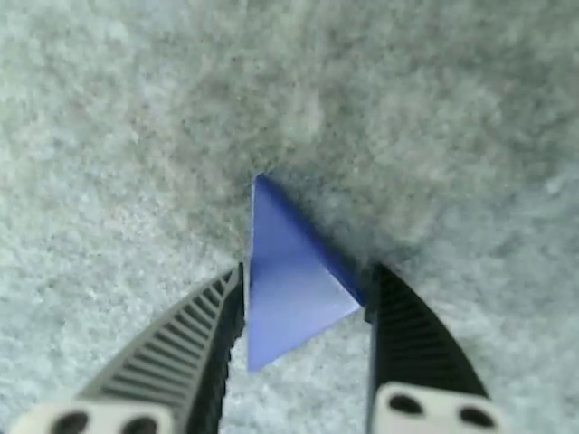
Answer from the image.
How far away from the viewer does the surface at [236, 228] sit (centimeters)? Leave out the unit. 12
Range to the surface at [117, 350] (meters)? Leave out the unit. 0.15
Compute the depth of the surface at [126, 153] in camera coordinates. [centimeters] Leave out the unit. 12
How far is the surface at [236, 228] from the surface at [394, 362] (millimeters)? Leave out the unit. 59
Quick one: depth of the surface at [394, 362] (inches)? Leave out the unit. 3
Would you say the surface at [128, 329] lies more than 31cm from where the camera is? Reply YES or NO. NO
